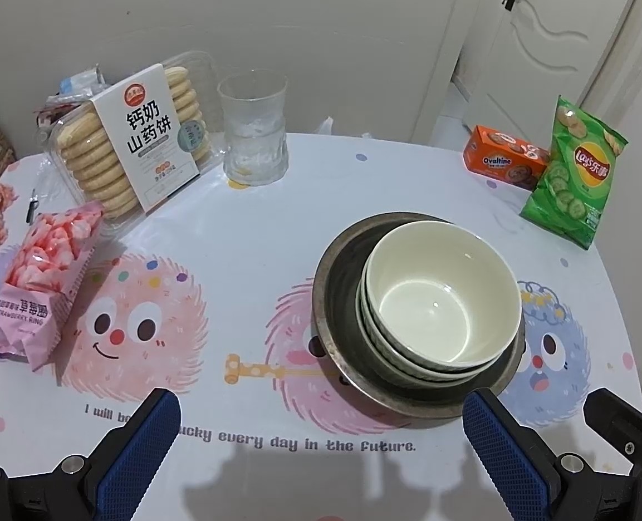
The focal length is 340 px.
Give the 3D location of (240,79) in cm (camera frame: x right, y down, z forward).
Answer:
(-8.9, -20.5, 33.9)

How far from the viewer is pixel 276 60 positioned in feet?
2.846

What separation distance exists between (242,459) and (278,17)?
97.3cm

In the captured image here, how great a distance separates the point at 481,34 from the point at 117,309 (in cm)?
225.8

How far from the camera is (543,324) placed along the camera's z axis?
1.055 feet

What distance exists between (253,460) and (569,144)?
51.2 centimetres

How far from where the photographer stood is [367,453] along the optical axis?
241 mm

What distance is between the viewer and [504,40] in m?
1.348

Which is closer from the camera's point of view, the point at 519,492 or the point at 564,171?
the point at 519,492

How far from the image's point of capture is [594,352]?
306 mm

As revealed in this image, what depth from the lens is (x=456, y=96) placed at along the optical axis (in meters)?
2.104

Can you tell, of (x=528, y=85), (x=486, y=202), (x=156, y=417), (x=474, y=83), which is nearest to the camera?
(x=156, y=417)

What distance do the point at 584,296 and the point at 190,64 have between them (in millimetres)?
566

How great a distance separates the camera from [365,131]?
43.18 inches

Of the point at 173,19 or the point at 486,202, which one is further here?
the point at 173,19

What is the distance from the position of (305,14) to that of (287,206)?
71.5 cm

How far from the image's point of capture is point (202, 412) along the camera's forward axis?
0.248 meters

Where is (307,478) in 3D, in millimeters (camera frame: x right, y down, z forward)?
(-11, 167, 226)

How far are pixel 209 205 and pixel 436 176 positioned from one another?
0.292m

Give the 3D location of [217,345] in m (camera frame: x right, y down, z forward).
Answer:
(-0.090, 0.073, 0.282)

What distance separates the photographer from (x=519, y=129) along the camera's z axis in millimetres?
1433

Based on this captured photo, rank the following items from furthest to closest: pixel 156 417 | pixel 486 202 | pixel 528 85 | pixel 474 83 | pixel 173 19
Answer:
pixel 474 83
pixel 528 85
pixel 173 19
pixel 486 202
pixel 156 417

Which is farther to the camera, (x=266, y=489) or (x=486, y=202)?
(x=486, y=202)
